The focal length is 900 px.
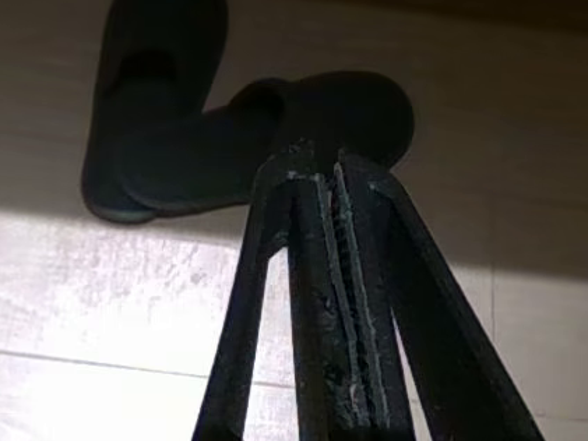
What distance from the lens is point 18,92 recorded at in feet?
2.684

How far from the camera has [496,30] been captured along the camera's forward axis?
2.980 feet

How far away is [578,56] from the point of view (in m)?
0.905

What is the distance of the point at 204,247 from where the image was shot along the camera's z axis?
0.778 metres

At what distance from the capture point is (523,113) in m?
0.870

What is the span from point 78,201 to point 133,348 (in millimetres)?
142

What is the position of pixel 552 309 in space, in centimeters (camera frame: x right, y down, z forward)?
(22.2, 7.7, 78.9)

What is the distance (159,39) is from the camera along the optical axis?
80.9 centimetres

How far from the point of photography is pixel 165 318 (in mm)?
749

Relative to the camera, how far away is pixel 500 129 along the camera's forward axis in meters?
0.860

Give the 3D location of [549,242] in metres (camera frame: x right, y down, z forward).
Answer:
(0.227, 0.019, 0.815)

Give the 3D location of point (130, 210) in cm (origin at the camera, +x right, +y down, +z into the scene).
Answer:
(-14.3, -0.9, 76.8)

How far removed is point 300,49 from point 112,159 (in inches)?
8.70

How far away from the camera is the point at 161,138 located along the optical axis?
78.2 centimetres

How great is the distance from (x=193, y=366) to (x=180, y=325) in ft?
0.119
